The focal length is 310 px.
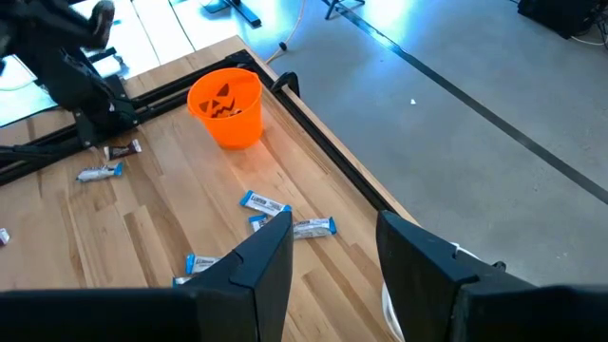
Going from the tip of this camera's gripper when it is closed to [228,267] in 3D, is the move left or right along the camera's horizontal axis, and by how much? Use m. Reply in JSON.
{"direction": "left", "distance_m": 0.028}

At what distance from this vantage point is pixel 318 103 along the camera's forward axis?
196.9cm

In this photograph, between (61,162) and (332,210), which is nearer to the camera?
(332,210)

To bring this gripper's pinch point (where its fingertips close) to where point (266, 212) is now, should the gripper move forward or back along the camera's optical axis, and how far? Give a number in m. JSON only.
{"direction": "forward", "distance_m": 0.468}

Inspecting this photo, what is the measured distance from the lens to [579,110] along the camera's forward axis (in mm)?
1835

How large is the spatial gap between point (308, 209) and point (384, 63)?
1853 millimetres

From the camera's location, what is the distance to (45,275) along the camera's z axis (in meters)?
0.533

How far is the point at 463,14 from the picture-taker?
2452 millimetres

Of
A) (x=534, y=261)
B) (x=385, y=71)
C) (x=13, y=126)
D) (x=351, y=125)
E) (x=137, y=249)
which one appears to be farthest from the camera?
(x=385, y=71)

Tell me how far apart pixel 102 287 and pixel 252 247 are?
0.586m

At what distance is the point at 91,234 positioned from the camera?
1.881ft

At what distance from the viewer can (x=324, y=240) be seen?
55.1 centimetres

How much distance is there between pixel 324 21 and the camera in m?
2.477

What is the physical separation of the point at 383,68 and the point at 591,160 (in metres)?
1.291

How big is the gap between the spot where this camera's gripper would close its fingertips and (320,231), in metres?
0.443

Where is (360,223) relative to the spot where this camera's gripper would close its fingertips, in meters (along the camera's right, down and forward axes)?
(0.081, 0.078, 0.456)

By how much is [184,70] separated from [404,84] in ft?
5.147

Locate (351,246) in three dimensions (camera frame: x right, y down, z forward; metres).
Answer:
(0.071, 0.133, 0.542)

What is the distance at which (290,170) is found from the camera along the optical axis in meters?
0.638

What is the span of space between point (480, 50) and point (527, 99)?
523 mm

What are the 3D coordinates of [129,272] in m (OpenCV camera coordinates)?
(-0.314, 0.176, 0.531)

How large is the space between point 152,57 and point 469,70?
2.285 meters

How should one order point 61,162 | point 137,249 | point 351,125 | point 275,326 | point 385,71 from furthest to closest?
point 385,71 → point 351,125 → point 61,162 → point 137,249 → point 275,326

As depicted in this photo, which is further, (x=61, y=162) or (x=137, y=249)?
(x=61, y=162)

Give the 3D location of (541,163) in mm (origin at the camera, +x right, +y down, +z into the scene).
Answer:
(1243, -37, 1638)

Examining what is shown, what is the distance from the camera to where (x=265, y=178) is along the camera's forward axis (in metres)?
0.630

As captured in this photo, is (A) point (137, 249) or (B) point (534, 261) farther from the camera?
(B) point (534, 261)
